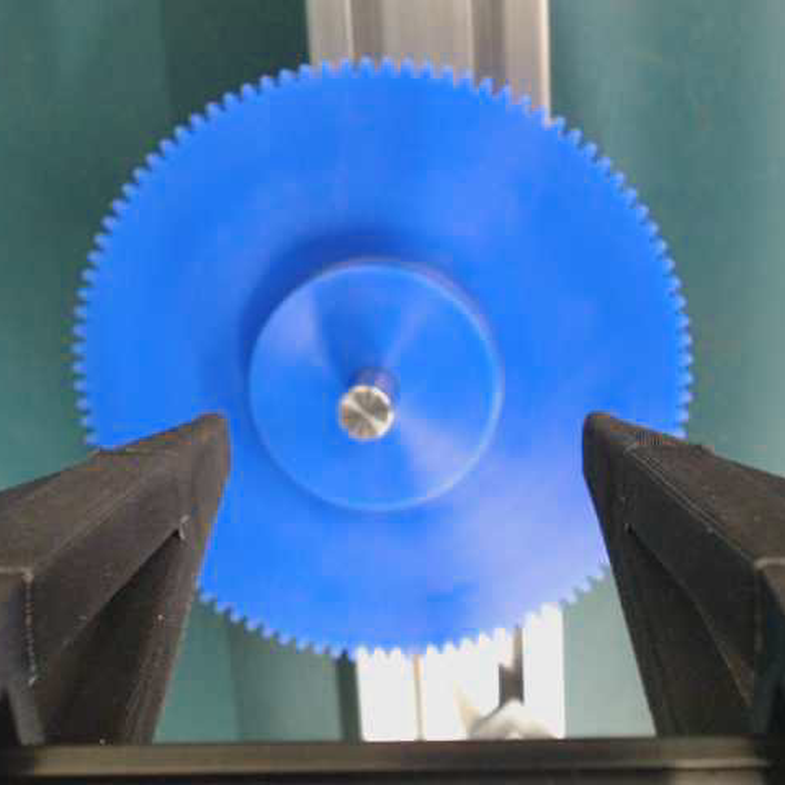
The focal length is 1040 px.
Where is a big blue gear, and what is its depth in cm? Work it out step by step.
Position in the image: (381, 378)
Opposite edges: (206, 110), (572, 594)
Span in the image = sqrt((572 - 206)^2 + (594 - 110)^2) = 607 px
Actual span ≈ 15.7 cm
Depth = focal length * actual span / span in the image = 1040 * 15.7 / 607 = 26.9 cm
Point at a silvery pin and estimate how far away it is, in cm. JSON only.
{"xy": [367, 406], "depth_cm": 24.3}
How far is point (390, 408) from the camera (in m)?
0.244
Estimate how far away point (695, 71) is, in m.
0.301
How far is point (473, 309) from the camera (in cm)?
25.7
